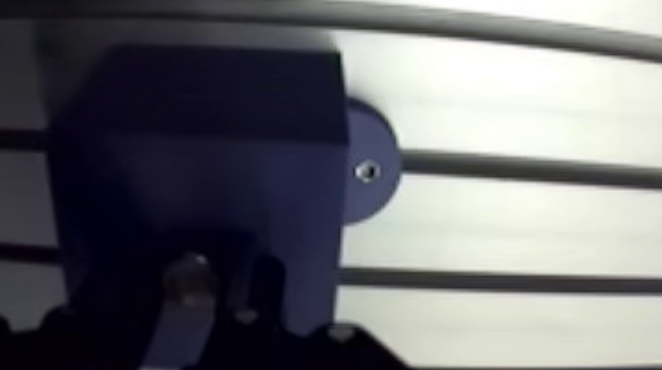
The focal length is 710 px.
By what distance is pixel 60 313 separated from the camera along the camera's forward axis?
132 mm

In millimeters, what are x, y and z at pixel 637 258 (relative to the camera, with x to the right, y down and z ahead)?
(123, 29, 266)

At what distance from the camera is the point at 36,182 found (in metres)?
0.247

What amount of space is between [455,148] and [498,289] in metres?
0.067

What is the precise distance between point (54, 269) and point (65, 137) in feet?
0.399

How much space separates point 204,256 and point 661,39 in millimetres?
173

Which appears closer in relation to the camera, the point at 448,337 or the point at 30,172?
the point at 30,172

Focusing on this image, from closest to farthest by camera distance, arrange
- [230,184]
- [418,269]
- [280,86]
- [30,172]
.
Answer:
[230,184], [280,86], [30,172], [418,269]

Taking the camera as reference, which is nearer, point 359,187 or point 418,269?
point 359,187

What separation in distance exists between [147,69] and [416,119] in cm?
9.1

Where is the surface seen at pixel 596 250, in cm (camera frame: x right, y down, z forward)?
(10.4, 2.6, 26.4)

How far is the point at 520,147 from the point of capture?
242 millimetres

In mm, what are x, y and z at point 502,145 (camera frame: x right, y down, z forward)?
(59, -14, 242)

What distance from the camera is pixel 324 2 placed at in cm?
22.2

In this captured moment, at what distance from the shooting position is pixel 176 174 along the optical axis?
169 mm

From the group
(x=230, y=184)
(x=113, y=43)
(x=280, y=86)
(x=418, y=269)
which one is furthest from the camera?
(x=418, y=269)

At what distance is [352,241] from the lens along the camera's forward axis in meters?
0.260

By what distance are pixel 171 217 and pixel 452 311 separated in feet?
0.468

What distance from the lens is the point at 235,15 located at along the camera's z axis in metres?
0.223

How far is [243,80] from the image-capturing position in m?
0.198

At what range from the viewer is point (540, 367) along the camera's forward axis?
30.0cm

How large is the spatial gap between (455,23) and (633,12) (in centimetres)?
6.1
